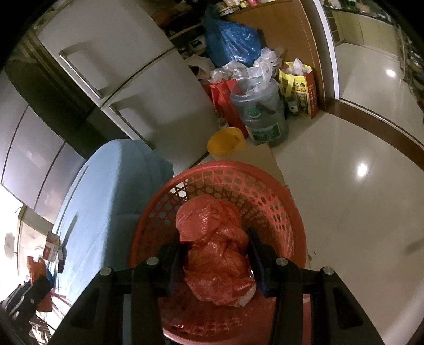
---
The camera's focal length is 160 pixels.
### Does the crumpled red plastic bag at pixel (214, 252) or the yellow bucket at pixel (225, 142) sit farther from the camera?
The yellow bucket is further away.

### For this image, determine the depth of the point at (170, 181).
Looks like 24.9 centimeters.

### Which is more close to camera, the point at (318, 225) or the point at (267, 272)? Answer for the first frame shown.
Going with the point at (267, 272).

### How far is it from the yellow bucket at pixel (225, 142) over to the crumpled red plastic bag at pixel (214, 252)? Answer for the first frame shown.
Best guess: 79.9 centimeters.

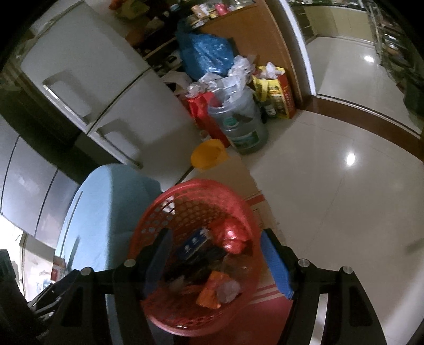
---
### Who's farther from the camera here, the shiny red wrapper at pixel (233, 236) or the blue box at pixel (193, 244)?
The blue box.

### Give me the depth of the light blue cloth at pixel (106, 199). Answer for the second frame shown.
32.0 centimeters, roughly.

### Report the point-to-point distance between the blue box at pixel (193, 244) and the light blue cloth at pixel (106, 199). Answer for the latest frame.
Estimated: 22.8 centimeters.

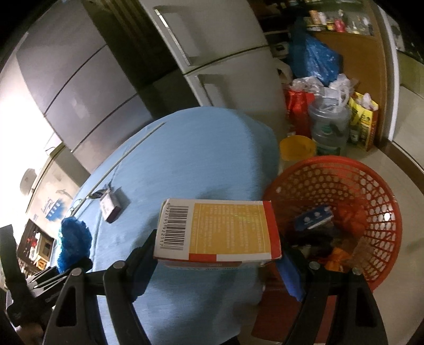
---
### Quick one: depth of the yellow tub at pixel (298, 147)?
Approximately 79.9 centimeters.

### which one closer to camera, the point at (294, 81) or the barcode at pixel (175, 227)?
The barcode at pixel (175, 227) is in front.

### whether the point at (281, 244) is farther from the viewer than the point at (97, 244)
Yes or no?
No.

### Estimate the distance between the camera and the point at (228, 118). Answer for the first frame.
Looks like 95.8 centimeters.

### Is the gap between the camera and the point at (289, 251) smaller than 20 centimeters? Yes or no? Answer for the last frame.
Yes.

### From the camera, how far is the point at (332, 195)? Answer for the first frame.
Around 61.6 centimeters.

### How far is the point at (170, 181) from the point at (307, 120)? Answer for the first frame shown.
Just about 101.8 centimeters.

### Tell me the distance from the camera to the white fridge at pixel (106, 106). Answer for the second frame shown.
Its depth is about 63.5 centimeters.

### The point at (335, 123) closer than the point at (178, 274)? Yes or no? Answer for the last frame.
No.

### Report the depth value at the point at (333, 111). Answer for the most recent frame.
Somewhere near 61.3 centimeters.

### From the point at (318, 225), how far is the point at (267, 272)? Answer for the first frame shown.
About 68.6 centimeters, straight-line.

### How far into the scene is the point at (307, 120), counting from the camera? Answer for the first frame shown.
About 88.3 centimeters.

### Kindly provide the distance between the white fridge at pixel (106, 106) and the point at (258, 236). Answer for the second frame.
I get 90.1 centimeters.

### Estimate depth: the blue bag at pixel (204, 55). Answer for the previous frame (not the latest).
It's 84.8 centimeters away.

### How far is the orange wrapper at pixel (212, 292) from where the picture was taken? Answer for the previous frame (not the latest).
It's roughly 22.2 centimeters from the lens.

